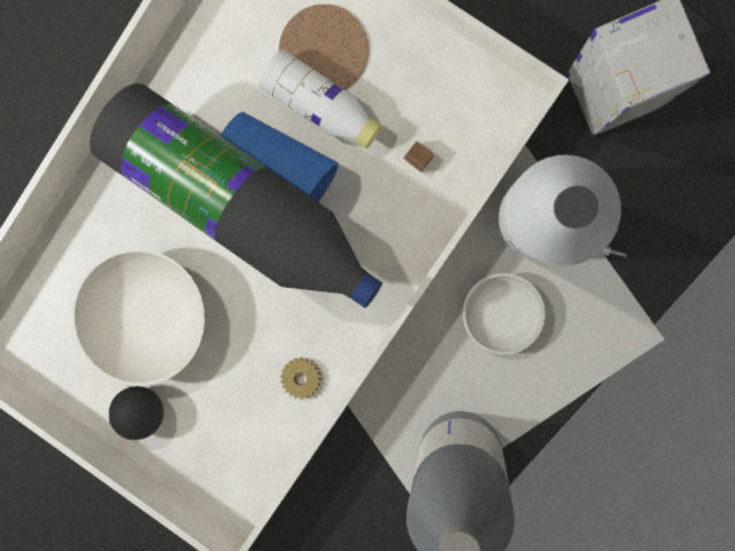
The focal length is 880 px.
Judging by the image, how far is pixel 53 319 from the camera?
994mm

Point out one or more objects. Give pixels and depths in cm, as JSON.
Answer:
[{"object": "bottle", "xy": [561, 211], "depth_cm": 62.7}, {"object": "coaster", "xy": [327, 43], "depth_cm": 94.5}, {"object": "bowl", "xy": [503, 313], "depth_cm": 93.9}]

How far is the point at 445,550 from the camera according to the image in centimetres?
64.5

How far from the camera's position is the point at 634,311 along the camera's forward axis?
92.8cm

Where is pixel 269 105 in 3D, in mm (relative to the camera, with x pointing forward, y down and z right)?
(958, -185, -106)

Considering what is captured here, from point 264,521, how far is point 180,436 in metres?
0.149

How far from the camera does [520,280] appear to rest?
3.014ft

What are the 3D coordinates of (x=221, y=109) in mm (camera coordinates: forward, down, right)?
(964, -181, -160)

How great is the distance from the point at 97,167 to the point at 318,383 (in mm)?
344

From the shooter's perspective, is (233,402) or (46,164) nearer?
(46,164)

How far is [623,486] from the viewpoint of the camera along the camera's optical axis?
1801mm

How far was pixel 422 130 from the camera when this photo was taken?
94.2cm

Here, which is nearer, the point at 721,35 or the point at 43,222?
the point at 721,35

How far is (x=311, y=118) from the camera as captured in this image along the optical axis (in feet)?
2.997

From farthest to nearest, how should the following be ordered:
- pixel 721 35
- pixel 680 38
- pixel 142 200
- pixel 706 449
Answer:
pixel 706 449 > pixel 142 200 > pixel 721 35 > pixel 680 38

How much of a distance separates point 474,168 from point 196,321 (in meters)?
0.340

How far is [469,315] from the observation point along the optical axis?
933 millimetres

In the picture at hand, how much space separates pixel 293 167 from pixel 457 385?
29.1 cm
